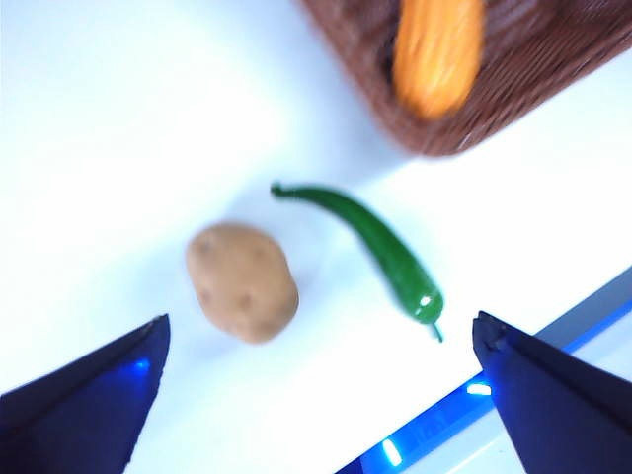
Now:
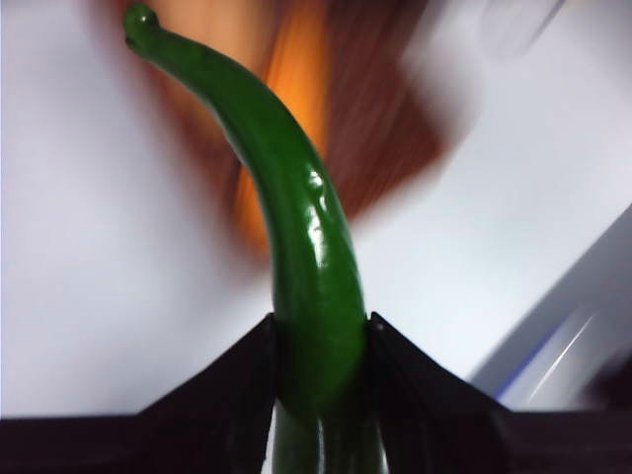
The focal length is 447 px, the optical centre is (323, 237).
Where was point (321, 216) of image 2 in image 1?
moved
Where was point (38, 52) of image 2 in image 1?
out of view
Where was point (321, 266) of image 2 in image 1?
moved
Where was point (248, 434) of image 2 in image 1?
on the gripper
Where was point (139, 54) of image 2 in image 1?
moved
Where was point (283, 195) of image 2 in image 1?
moved
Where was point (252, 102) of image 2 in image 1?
moved
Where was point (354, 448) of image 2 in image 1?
moved
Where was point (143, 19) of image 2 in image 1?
moved
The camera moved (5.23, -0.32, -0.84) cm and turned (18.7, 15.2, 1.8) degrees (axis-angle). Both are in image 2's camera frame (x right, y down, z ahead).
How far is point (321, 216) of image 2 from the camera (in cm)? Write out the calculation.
Match in image 1: it moved, so can't triangulate
Estimated depth ≈ 11.4 cm
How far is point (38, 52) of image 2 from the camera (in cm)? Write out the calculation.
Match in image 1: out of view, so can't triangulate
Estimated depth ≈ 47.1 cm
